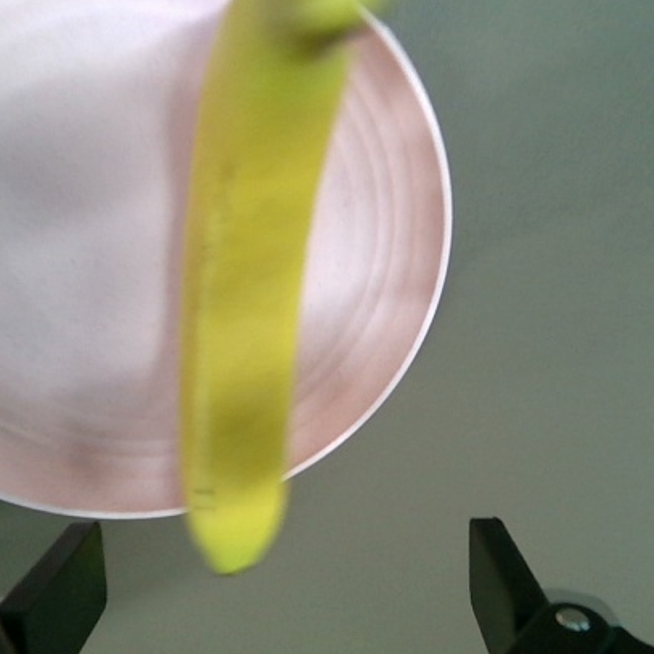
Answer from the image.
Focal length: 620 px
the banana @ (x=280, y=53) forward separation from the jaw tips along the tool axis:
1.5 inches
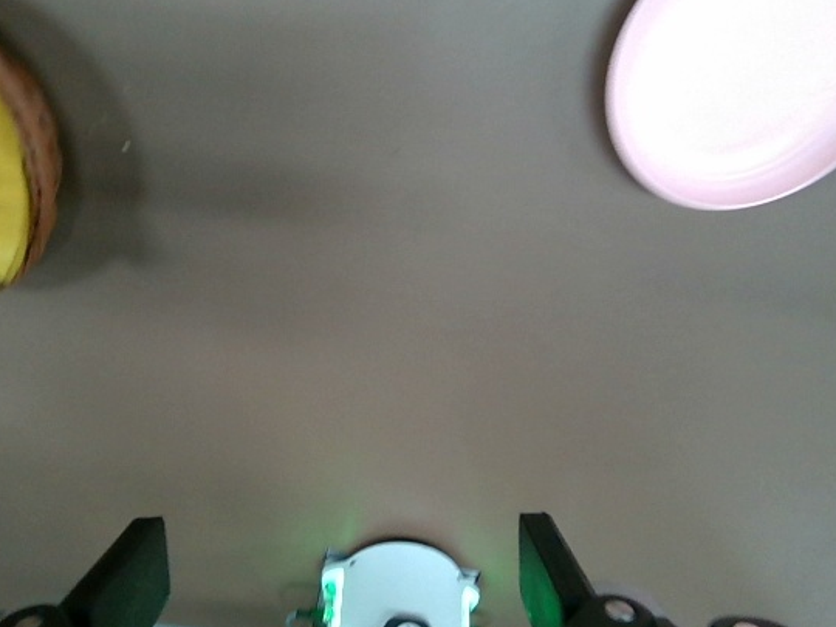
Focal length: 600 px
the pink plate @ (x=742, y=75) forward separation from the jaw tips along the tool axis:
11.1 inches
